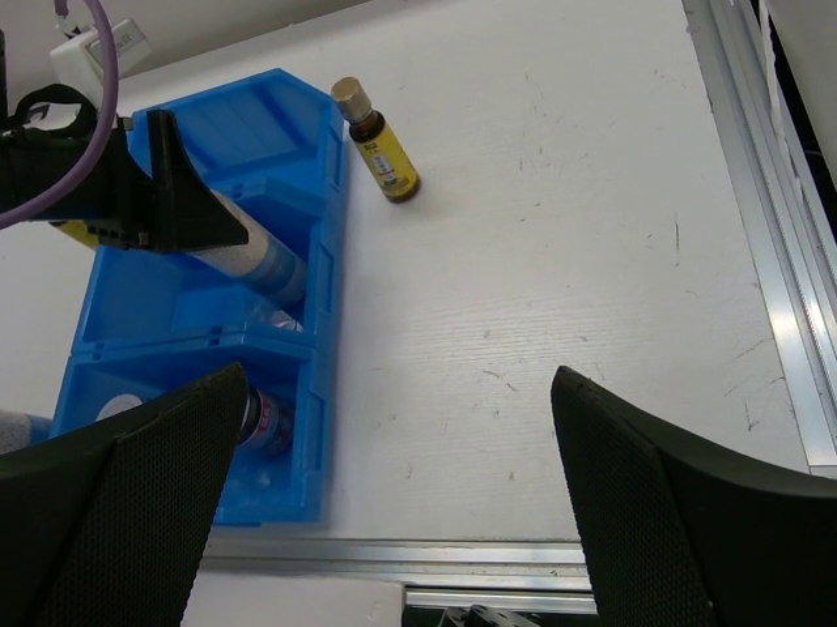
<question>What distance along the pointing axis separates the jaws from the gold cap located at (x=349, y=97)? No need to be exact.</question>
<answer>35 cm.</answer>
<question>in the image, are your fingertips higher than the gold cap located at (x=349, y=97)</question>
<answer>No.</answer>
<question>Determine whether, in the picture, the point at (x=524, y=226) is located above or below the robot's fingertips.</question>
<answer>Above.</answer>
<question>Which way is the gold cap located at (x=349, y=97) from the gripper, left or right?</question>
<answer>Left.</answer>
